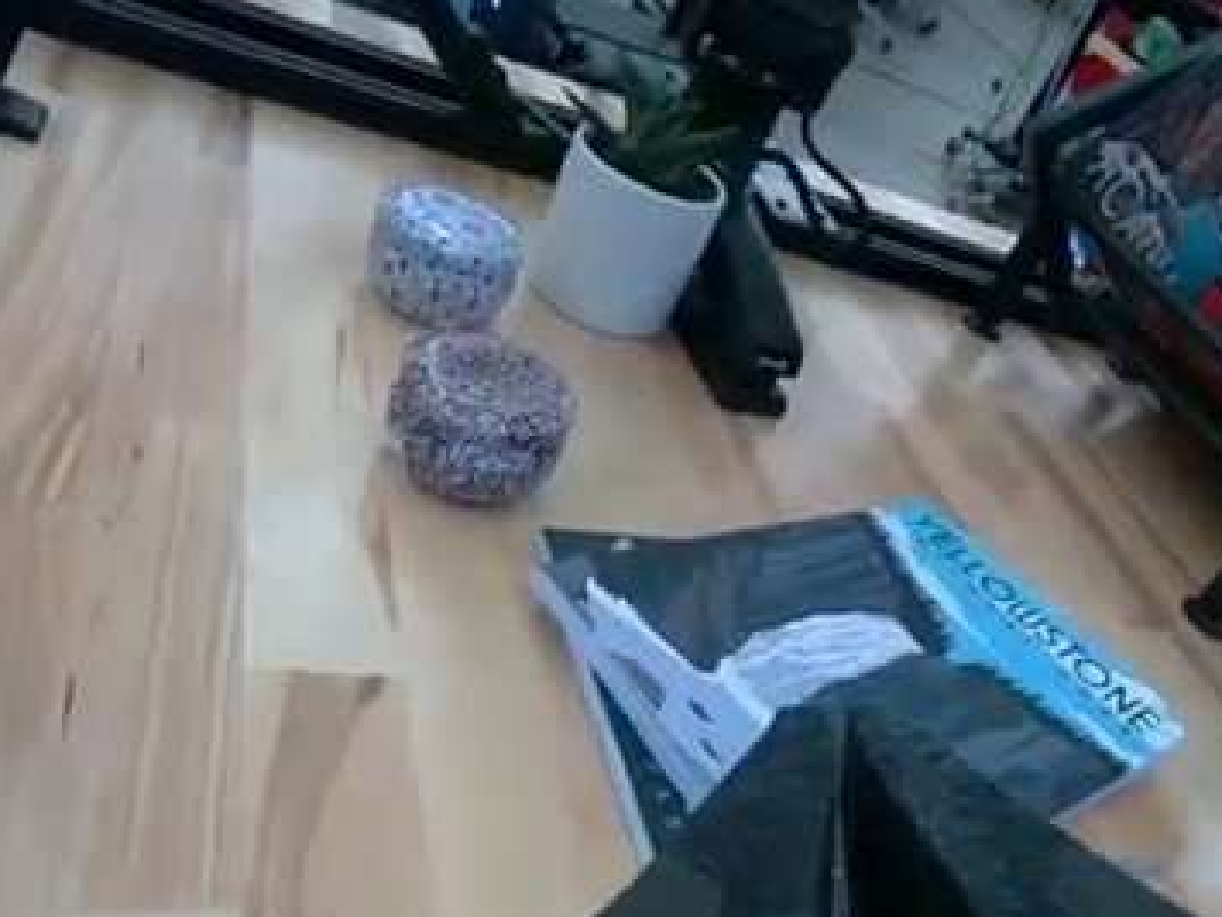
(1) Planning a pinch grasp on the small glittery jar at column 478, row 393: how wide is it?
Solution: 60 millimeters.
